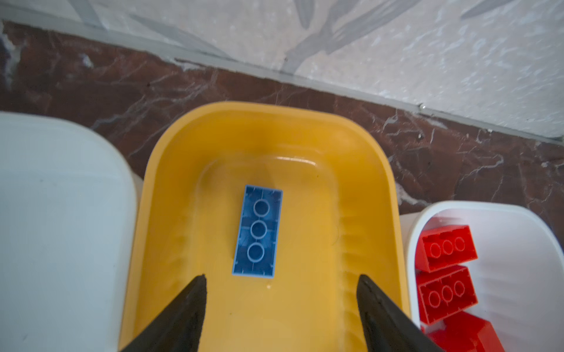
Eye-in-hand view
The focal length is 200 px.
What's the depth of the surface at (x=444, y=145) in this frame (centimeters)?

25.2

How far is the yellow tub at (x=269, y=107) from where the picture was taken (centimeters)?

13.4

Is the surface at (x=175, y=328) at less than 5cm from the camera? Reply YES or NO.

NO

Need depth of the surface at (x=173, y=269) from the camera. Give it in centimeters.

14.1

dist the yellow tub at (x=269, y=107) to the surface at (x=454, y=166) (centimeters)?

25.4

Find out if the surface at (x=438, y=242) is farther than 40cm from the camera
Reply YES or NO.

NO

